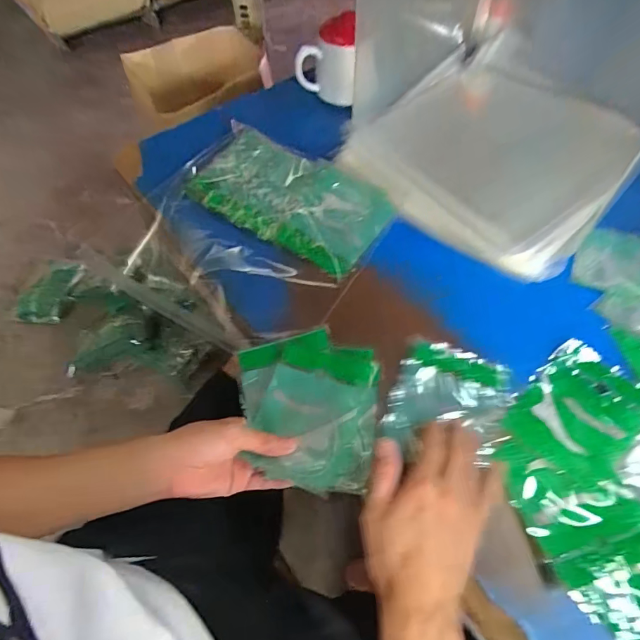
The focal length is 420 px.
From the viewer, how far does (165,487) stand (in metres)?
0.369

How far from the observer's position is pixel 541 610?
1.027 ft

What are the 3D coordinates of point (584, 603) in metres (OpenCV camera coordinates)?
(0.216, 0.232, 0.312)

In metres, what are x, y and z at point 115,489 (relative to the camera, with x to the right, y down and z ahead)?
(-0.184, 0.155, 0.370)

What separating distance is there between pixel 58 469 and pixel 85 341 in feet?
3.451

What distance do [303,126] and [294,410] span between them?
51.9 centimetres

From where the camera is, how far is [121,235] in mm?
1740

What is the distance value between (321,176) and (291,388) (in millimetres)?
291

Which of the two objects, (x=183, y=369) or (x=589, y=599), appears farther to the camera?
(x=183, y=369)

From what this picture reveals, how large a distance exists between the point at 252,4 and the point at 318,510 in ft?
4.291

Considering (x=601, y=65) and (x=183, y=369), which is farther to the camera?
(x=183, y=369)

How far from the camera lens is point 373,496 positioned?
0.329 metres

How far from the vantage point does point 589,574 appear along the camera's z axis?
1.051 feet

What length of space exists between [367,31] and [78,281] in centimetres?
120.0

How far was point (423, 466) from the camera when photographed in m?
0.335

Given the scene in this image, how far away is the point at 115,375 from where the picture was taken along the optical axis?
1279mm

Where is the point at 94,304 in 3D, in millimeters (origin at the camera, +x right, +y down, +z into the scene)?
(-713, -42, 1356)

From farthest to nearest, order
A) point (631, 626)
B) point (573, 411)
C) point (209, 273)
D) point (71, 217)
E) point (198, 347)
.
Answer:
point (71, 217)
point (198, 347)
point (209, 273)
point (573, 411)
point (631, 626)

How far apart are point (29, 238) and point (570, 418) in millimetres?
2057

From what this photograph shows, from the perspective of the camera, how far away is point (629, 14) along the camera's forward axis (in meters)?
0.514

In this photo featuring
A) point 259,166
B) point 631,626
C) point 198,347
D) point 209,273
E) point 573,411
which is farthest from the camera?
point 198,347

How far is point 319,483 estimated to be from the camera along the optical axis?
372mm

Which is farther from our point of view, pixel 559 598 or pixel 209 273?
pixel 209 273
